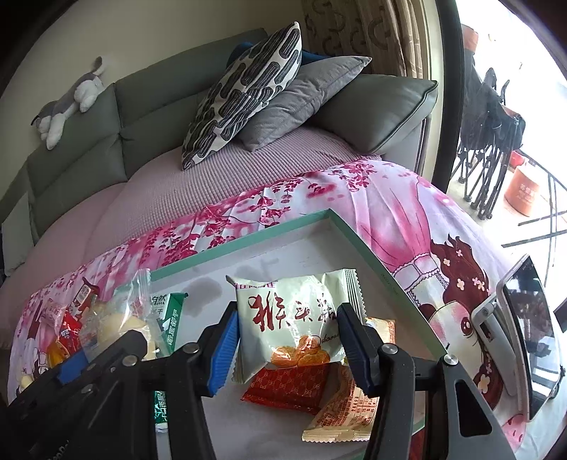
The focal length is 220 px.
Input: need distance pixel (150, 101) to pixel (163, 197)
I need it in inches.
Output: 26.9
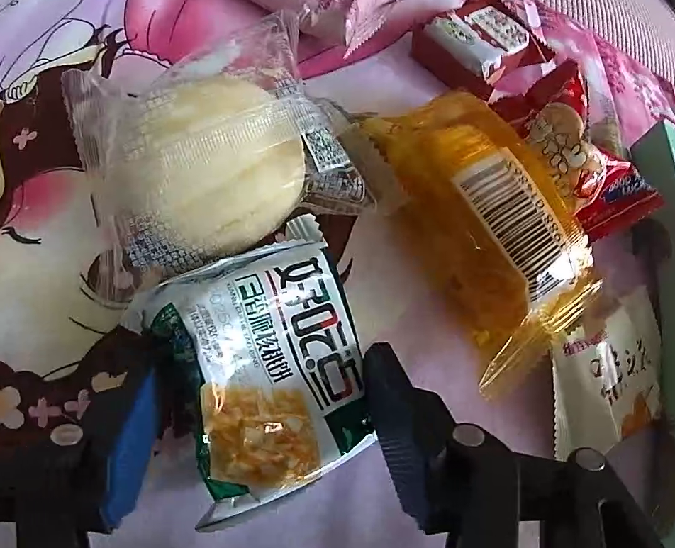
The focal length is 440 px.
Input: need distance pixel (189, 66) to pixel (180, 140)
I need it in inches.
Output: 1.2
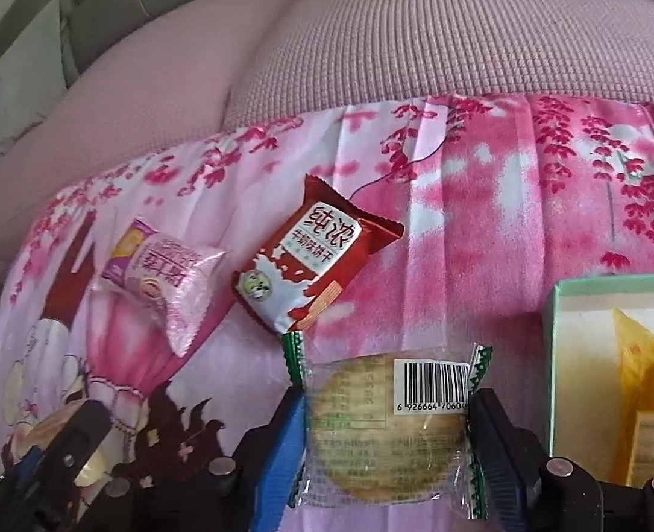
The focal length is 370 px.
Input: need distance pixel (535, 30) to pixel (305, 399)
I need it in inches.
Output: 12.7
